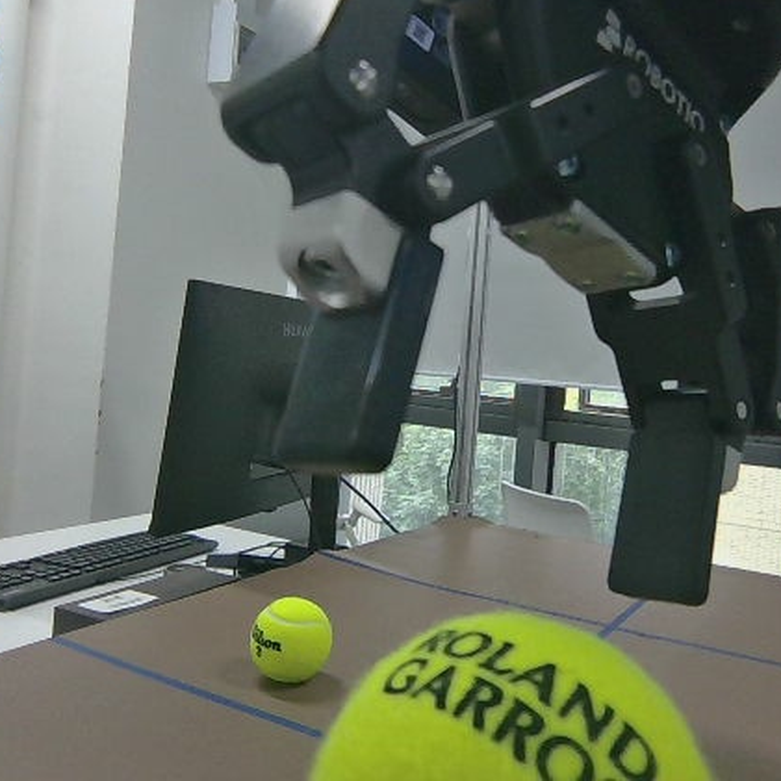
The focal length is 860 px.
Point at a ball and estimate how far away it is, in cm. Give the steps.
Position in the image: (290, 633)
Opposite edges: (291, 596), (291, 681)
Size in pixels = 681 - 596 = 85 px
Physical size ≈ 6.8 cm
Distance from the camera = focal length · physical size / size in pixels = 860 · 6.8 / 85 = 68.8 cm
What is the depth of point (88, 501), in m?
2.37
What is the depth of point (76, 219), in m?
2.42
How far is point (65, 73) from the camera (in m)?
2.45
